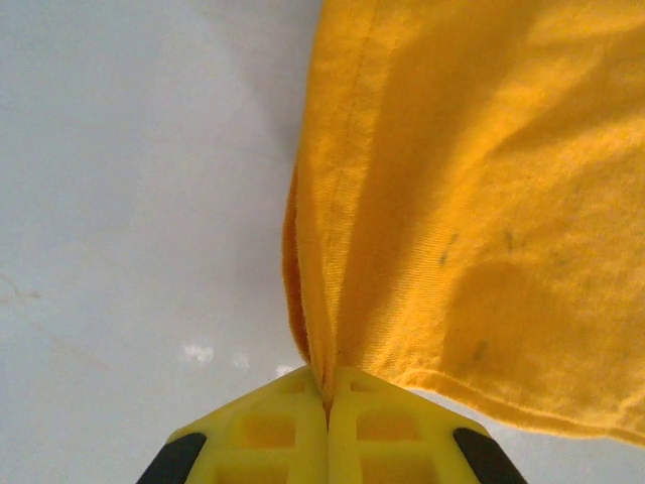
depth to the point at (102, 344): 121 millimeters.
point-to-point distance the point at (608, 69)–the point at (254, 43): 95 millimeters.
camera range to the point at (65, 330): 120 millimeters.
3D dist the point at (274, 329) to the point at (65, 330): 64 millimeters.
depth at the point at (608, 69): 105 millimeters.
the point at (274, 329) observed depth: 120 millimeters.
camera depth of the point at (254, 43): 103 millimeters.
